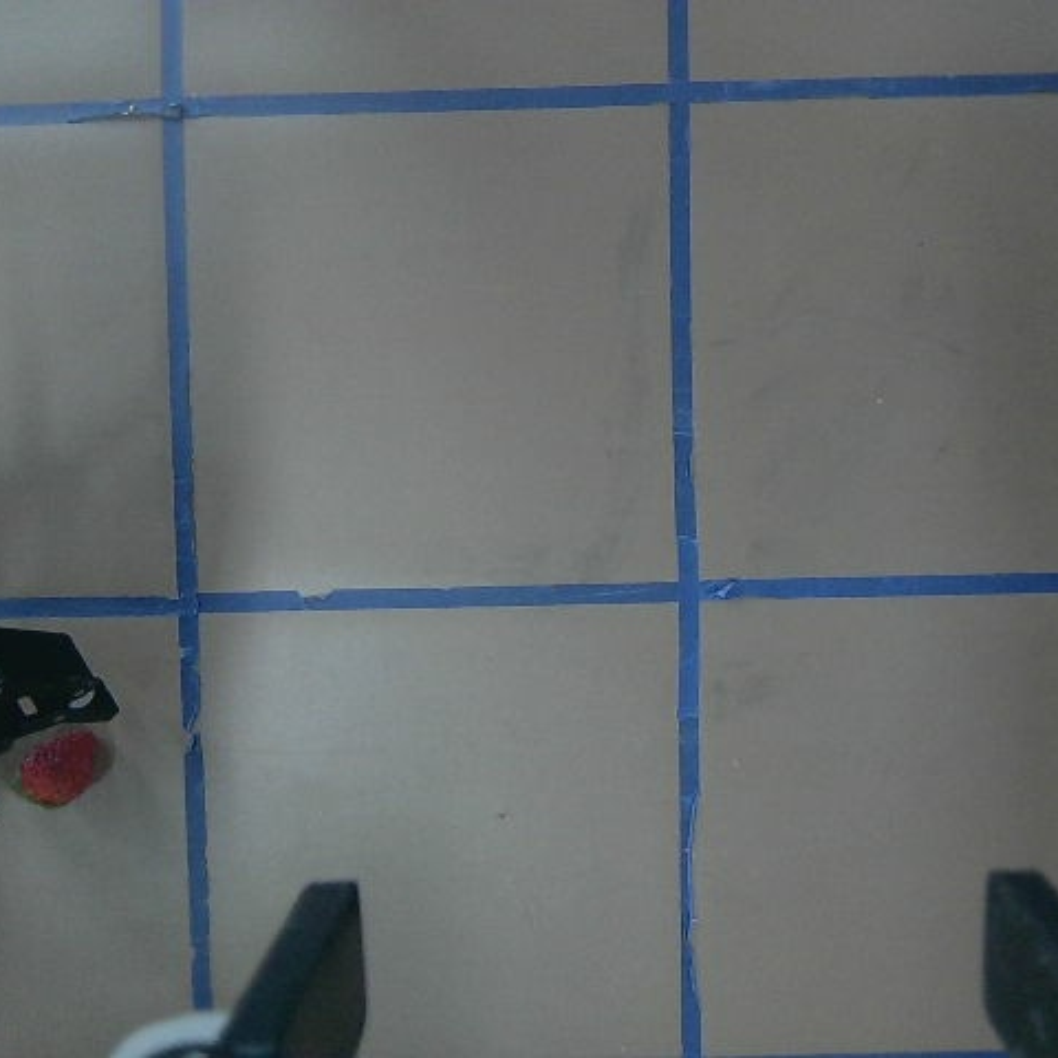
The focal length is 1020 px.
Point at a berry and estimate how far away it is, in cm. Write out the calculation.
Position in the image: (60, 770)
Edges: (48, 742), (76, 797)
Size in the image = √((76 - 48)² + (797 - 742)²) = 62 px
Real size ≈ 2.9 cm
Distance = focal length · real size / size in the image = 1020 · 2.9 / 62 = 47.7 cm
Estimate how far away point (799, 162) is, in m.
0.485
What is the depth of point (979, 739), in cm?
49.9
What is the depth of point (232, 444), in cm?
49.3
